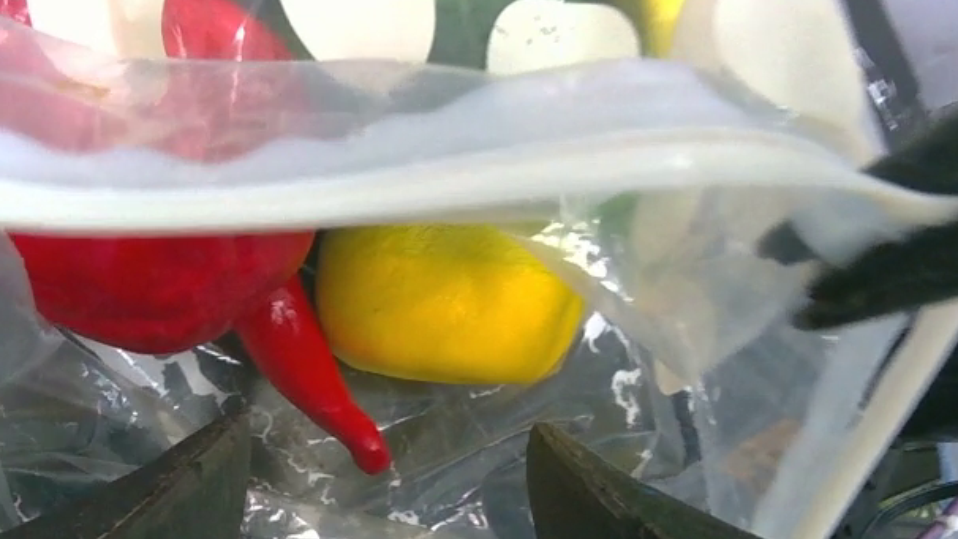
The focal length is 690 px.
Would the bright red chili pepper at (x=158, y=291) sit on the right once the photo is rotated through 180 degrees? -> yes
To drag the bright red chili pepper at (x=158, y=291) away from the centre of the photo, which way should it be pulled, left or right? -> left
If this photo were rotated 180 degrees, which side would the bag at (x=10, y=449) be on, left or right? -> right
